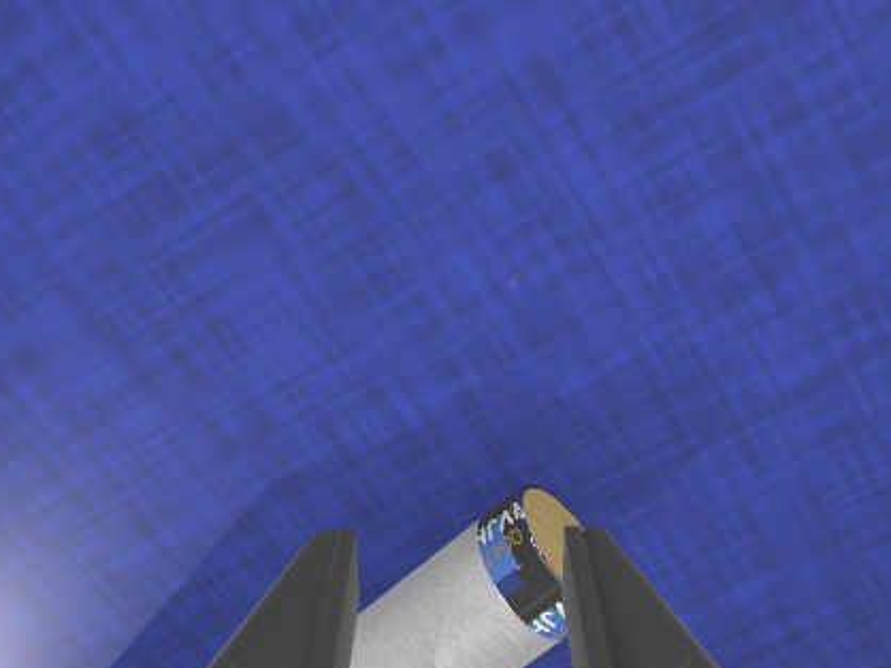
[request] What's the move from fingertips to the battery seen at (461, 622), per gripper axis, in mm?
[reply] right: 0 millimetres, down: 34 millimetres, forward: 28 millimetres
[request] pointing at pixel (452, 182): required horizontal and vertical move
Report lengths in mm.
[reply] left: 1 millimetre, up: 40 millimetres
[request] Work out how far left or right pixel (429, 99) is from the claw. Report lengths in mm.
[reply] left: 5 millimetres
